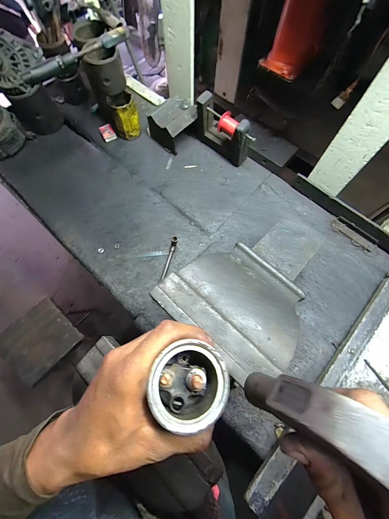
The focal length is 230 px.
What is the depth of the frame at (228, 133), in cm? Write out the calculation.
Edges: (196, 100), (253, 142)
Physical span ≈ 20.3 cm
Apparent span = sqrt((253 - 196)^2 + (142 - 100)^2) = 71 px
Depth = focal length * physical span / apparent span = 230 * 20.3 / 71 = 65.8 cm
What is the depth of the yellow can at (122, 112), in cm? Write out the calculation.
Edges: (119, 94), (132, 140)
Physical span ≈ 14.6 cm
Apparent span = sqrt((132 - 119)^2 + (140 - 94)^2) = 48 px
Depth = focal length * physical span / apparent span = 230 * 14.6 / 48 = 70.0 cm
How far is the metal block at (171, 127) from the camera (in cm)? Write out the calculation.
Edges: (184, 99), (158, 144)
Physical span ≈ 15.9 cm
Apparent span = sqrt((184 - 158)^2 + (144 - 99)^2) = 52 px
Depth = focal length * physical span / apparent span = 230 * 15.9 / 52 = 70.3 cm
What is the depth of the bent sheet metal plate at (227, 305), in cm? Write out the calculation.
Edges: (181, 268), (286, 370)
Physical span ≈ 21.4 cm
Apparent span = sqrt((286 - 181)^2 + (370 - 268)^2) = 146 px
Depth = focal length * physical span / apparent span = 230 * 21.4 / 146 = 33.7 cm
